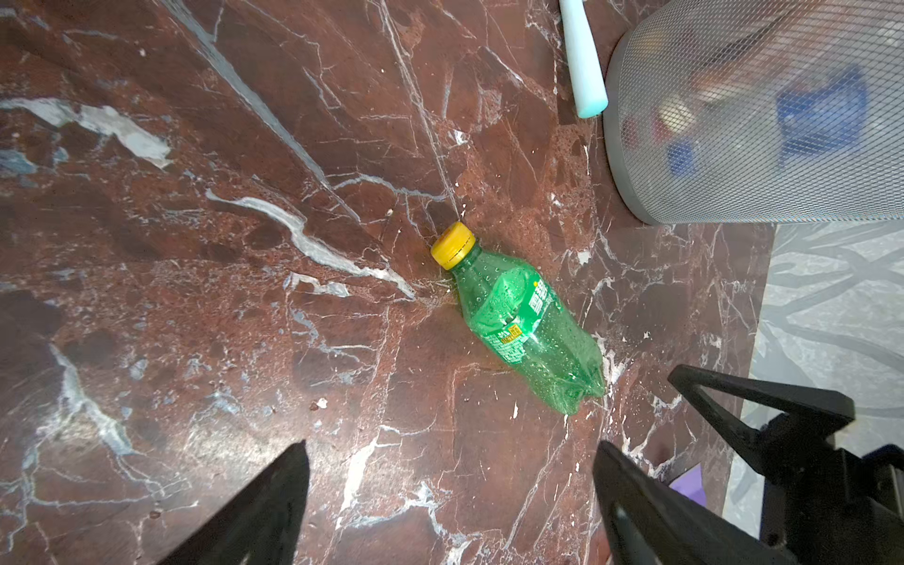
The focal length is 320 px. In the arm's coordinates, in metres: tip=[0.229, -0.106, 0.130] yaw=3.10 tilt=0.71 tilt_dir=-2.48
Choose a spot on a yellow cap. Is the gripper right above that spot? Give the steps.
Yellow cap: at (456, 240)
Going straight down, the gripper lands at: (338, 364)
Error right in the picture ≈ 0.069 m
Error up in the picture ≈ 0.073 m
Picture right, in the arm's axes = (cos(yaw), sin(yaw)) = (cos(3.10), sin(3.10)) = (-0.999, 0.042)
Picture up, in the arm's axes = (-sin(yaw), cos(yaw)) = (-0.042, -0.999)
Move = error right * picture right + error up * picture up = 0.069 * (-0.999, 0.042) + 0.073 * (-0.042, -0.999) = (-0.072, -0.070) m
New position = tip + move = (0.229, -0.106) + (-0.072, -0.070) = (0.157, -0.176) m
Length of the move = sqrt((-0.072)^2 + (-0.070)^2) = 0.100 m
Lined up (within 0.02 m)? 0.100 >= 0.02, so no
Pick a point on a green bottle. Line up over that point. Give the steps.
Green bottle: at (519, 318)
Going straight down, the gripper lands at: (338, 364)
Error right in the picture ≈ 0.101 m
Error up in the picture ≈ 0.024 m
Picture right, in the arm's axes = (cos(yaw), sin(yaw)) = (cos(3.10), sin(3.10)) = (-0.999, 0.042)
Picture up, in the arm's axes = (-sin(yaw), cos(yaw)) = (-0.042, -0.999)
Move = error right * picture right + error up * picture up = 0.101 * (-0.999, 0.042) + 0.024 * (-0.042, -0.999) = (-0.102, -0.020) m
New position = tip + move = (0.229, -0.106) + (-0.102, -0.020) = (0.127, -0.126) m
Length of the move = sqrt((-0.102)^2 + (-0.020)^2) = 0.104 m
Already lined up (within 0.02 m)? 0.104 >= 0.02, so no
